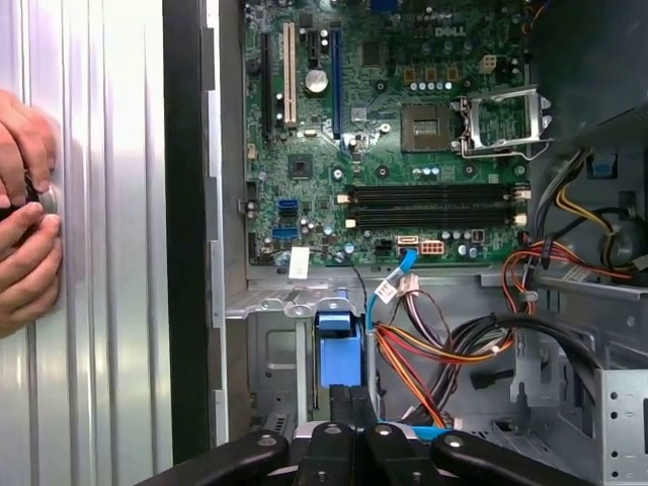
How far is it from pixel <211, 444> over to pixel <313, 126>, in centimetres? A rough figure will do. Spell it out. Twenty-six centimetres.
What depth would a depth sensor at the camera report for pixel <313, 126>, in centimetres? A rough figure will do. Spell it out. Thirty-five centimetres.
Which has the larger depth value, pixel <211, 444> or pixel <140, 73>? Pixel <140, 73>.
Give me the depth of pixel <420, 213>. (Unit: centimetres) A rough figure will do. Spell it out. Thirty-five centimetres.
